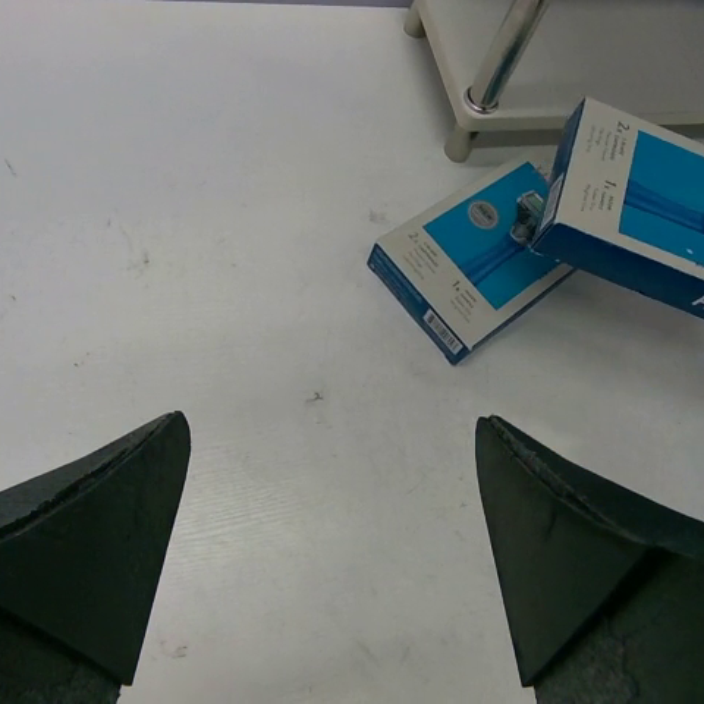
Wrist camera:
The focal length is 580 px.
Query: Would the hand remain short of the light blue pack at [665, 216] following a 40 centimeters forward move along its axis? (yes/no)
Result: no
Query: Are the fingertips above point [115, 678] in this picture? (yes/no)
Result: yes
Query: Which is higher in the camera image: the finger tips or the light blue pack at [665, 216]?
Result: the light blue pack at [665, 216]
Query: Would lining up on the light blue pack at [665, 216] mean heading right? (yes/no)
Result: yes
